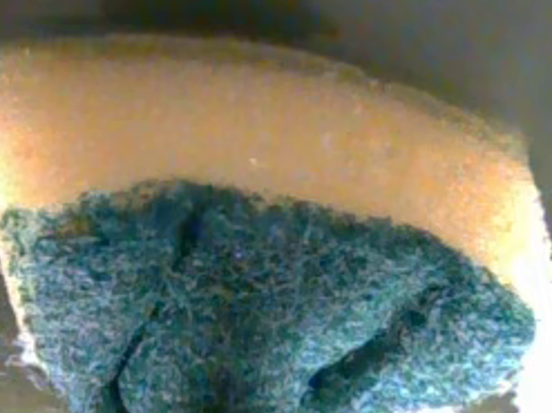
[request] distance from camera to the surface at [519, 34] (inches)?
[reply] Roughly 3.2 in from the viewpoint.
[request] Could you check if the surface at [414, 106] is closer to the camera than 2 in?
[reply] No
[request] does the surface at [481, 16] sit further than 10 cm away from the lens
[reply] No
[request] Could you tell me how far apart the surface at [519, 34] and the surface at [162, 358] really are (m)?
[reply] About 0.052 m, straight-line.
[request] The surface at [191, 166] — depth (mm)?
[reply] Roughly 71 mm.
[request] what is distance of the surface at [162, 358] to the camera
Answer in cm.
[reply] It's about 7.6 cm away.
